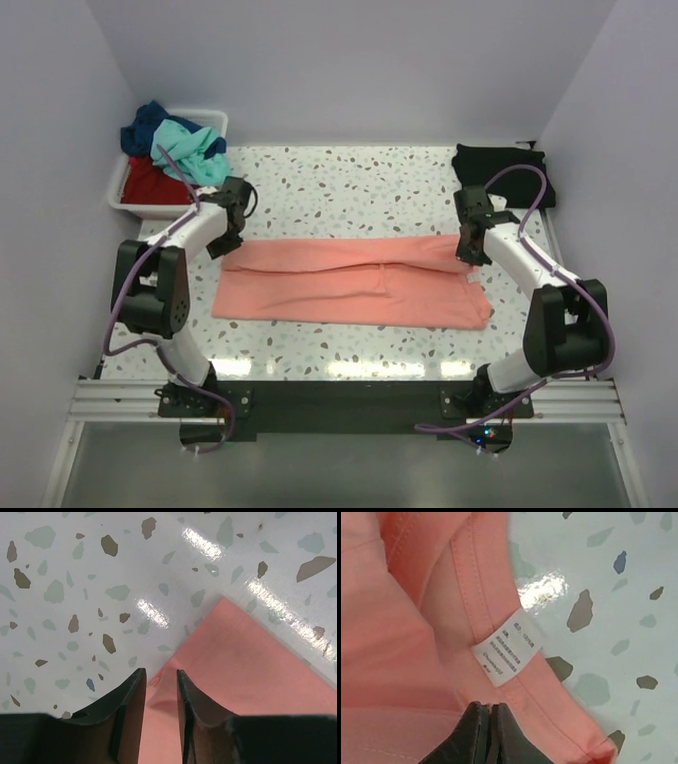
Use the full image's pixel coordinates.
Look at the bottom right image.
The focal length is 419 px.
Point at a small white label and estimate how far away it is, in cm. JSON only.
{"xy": [506, 654], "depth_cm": 21.1}
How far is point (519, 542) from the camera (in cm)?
20.0
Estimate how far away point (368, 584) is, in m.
0.181
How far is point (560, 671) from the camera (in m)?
0.228
